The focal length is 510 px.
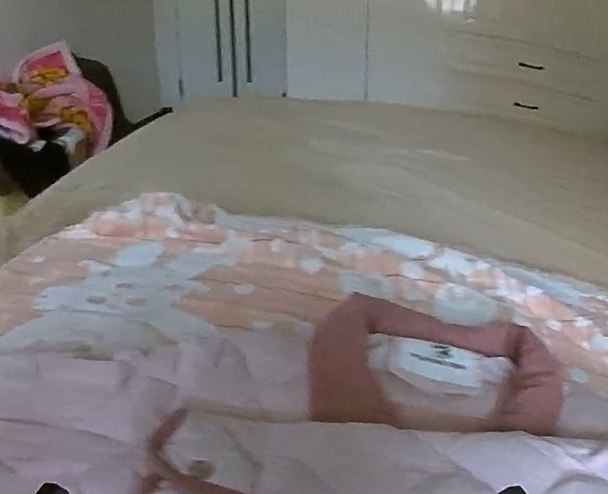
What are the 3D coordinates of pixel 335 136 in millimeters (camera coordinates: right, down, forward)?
(74, -266, 1200)

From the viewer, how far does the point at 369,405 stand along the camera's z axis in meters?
0.381

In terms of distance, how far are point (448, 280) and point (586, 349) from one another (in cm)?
18.5

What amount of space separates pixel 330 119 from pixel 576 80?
159.3cm

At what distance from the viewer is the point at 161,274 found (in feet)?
2.011

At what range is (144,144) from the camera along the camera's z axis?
1.147 metres

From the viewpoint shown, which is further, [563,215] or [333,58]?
[333,58]

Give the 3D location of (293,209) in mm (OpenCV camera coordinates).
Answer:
(-16, -59, 803)

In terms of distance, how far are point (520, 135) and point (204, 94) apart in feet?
7.704

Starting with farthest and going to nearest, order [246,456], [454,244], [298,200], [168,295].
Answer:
[298,200], [454,244], [168,295], [246,456]

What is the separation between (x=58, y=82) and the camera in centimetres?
190.1

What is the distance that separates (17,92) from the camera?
65.61 inches

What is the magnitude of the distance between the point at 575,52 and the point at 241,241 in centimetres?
224.6

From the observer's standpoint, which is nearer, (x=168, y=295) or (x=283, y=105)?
(x=168, y=295)

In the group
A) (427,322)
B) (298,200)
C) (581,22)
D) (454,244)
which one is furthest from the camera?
(581,22)

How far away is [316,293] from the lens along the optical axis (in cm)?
57.6

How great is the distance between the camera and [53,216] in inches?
30.55

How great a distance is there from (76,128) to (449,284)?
1.733m

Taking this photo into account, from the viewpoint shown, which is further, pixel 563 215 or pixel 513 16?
pixel 513 16

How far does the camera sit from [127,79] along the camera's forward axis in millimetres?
2874

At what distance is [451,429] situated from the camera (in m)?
0.379

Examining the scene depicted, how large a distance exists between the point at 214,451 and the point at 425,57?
2.385 metres

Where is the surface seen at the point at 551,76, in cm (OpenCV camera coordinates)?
(119.4, -88.5, 220.3)
